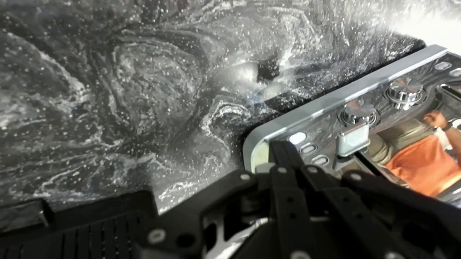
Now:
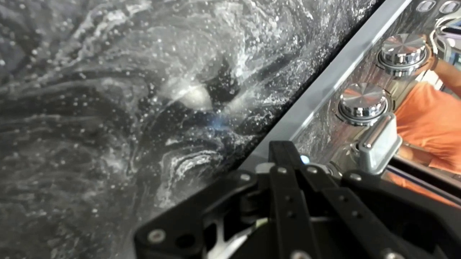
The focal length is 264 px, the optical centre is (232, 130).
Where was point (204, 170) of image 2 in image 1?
[235, 118]
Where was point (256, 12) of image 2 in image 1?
[308, 27]
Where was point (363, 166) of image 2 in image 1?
[337, 148]
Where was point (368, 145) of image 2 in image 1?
[343, 134]
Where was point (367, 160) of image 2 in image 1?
[339, 144]
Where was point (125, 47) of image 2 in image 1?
[223, 23]
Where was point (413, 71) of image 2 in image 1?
[408, 107]
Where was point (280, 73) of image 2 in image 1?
[310, 75]
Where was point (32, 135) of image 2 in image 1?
[162, 52]
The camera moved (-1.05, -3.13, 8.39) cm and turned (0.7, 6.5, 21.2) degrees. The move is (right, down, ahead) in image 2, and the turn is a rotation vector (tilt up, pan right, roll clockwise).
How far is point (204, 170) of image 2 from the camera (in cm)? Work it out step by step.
In image 1: (235, 118)
Lens distortion: small
With the camera's turn undone = (235, 118) rotated by (-0.7, -6.5, -21.2) degrees = (202, 126)
Shift in y = 126 − 170 = -44 px
Pixels from centre = 126 − 130 = -4 px
Depth = (focal length × move down − pixels from centre × move ahead) ÷ shift = (264 × (-3.13) − (-4) × 8.39) ÷ (-44) = (-826.32 − (-33.56)) ÷ (-44) = -792.76 ÷ (-44) = 18.0 cm
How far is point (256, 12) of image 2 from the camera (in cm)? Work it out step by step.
In image 1: (308, 27)
Lens distortion: small
With the camera's turn undone = (308, 27) rotated by (-0.7, -6.5, -21.2) degrees = (236, 18)
Shift in x = 236 − 256 = -20 px
Pixels from centre = 236 − 232 = 4 px
Depth = (focal length × move right − pixels from centre × move ahead) ÷ shift = (264 × (-1.05) − 4 × 8.39) ÷ (-20) = (-277.2 − 33.56) ÷ (-20) = -310.76 ÷ (-20) = 15.5 cm
